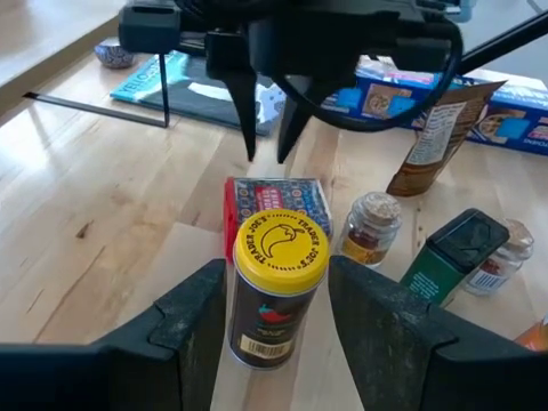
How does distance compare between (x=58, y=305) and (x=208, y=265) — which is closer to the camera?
(x=208, y=265)

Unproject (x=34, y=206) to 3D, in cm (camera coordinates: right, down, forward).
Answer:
(-22.2, 0.1, 32.2)

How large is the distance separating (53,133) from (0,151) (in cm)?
5.7

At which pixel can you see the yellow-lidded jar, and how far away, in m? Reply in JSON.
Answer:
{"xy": [274, 284], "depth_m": 0.179}

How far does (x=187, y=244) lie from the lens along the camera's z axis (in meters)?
0.316

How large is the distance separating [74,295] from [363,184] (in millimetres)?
298

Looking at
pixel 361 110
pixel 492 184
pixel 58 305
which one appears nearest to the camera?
pixel 58 305

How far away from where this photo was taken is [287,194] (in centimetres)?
30.4

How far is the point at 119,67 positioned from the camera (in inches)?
20.84

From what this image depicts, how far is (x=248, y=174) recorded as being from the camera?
0.394m

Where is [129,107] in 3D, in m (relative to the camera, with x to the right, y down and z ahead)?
(-0.185, -0.125, 0.458)

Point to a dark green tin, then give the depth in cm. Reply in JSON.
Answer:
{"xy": [449, 263], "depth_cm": 24.0}

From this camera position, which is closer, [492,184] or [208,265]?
[208,265]

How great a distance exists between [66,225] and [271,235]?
0.218 metres

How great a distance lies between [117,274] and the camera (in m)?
0.285

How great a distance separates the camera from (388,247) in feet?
1.037

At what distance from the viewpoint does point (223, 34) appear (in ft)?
0.642

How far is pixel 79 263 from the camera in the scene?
28.7 cm

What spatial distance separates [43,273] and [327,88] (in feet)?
0.824
